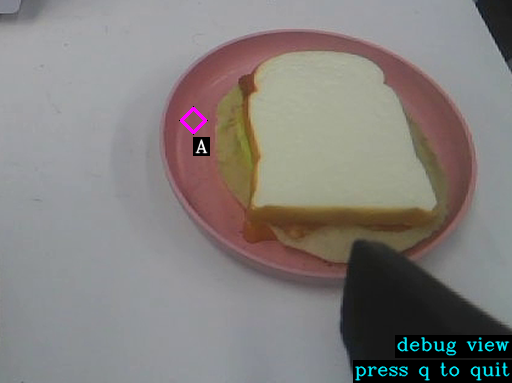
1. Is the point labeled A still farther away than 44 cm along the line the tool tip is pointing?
No
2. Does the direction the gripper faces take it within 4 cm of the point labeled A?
No
